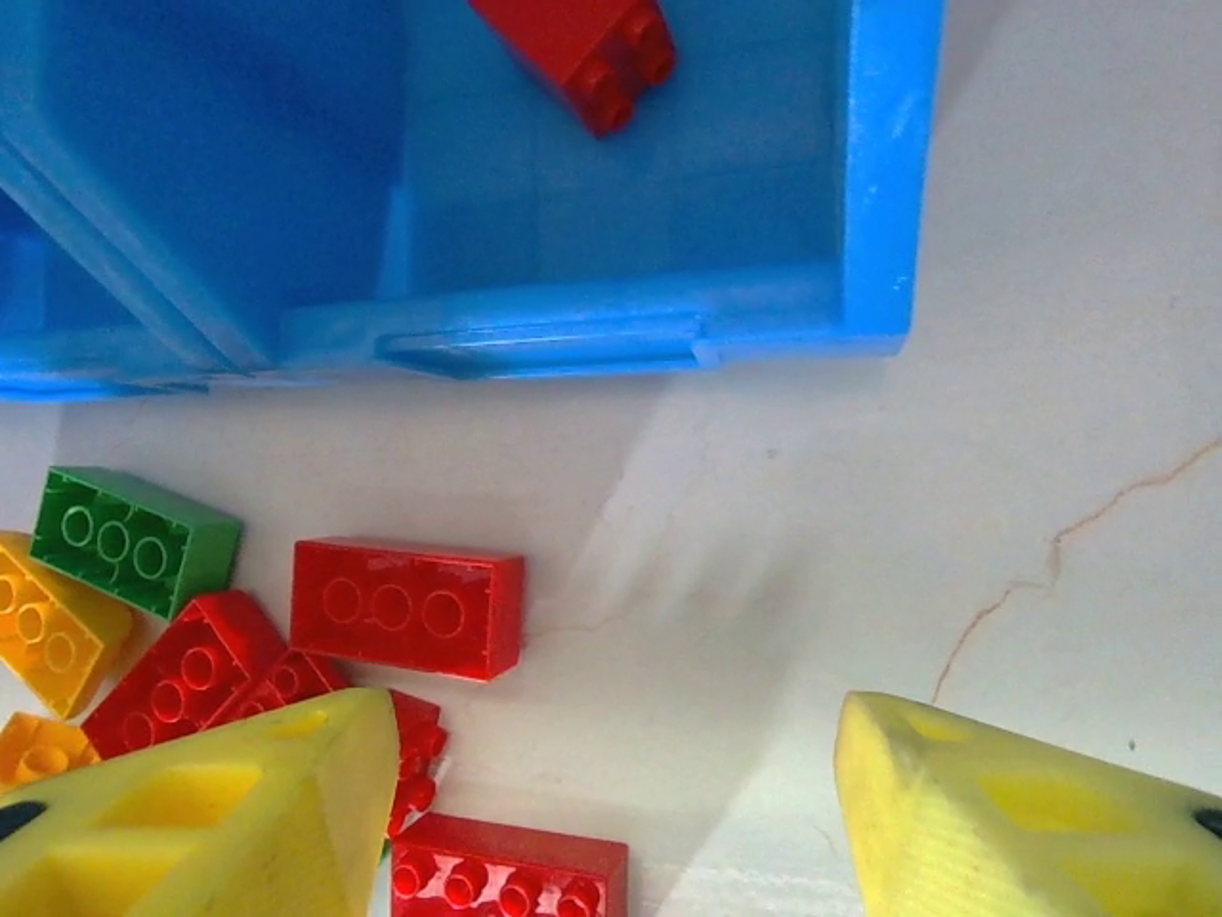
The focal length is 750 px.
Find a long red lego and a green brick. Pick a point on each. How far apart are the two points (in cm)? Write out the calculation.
Long red lego: at (468, 868), depth ≈ 19.8 cm
Green brick: at (125, 535), depth ≈ 24.3 cm
Gap across the image ≈ 14.7 cm
Depth gap = 24.3 − 19.8 = 4.5 cm
Total distance = √(gap across the image² + depth gap²) = √(14.7² + 4.5²) = 15.4 cm
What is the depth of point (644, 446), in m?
0.208
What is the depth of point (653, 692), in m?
0.205
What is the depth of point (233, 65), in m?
0.165
